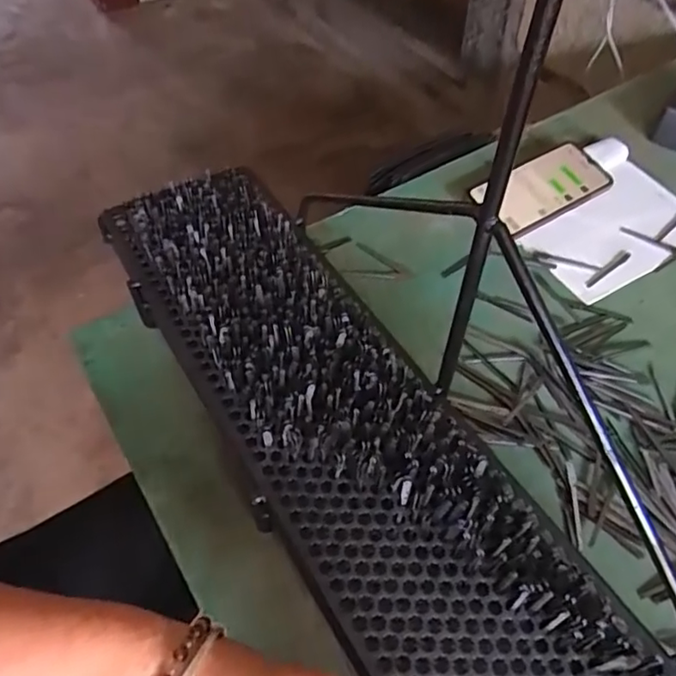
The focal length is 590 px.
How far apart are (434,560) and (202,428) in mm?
203

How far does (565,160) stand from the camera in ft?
2.165

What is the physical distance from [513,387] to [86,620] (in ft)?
1.186

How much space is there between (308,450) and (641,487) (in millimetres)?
259

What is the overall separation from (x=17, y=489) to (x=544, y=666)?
1.016 meters

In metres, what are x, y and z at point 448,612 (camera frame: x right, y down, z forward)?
(0.063, 0.156, 0.340)

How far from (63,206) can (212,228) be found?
1.247 metres

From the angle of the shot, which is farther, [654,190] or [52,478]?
[52,478]

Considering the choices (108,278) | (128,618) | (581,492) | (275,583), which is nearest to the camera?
(128,618)

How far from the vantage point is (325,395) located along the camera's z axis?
0.409 metres

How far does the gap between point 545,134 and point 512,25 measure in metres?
0.784

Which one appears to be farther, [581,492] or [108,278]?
[108,278]

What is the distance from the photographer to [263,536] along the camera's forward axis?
16.50 inches

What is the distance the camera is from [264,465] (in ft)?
1.279

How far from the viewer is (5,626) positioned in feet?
0.870

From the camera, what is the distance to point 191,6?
2.101m

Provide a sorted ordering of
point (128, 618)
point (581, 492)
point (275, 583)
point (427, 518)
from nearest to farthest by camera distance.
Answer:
point (128, 618)
point (427, 518)
point (275, 583)
point (581, 492)

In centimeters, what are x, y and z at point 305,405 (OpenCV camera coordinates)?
(-2.2, 4.5, 39.8)

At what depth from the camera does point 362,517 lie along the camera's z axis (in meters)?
0.370

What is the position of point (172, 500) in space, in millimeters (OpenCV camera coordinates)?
(-121, 118, 441)

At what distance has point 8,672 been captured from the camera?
10.22 inches

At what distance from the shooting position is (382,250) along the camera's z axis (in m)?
0.598

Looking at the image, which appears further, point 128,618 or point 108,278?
point 108,278
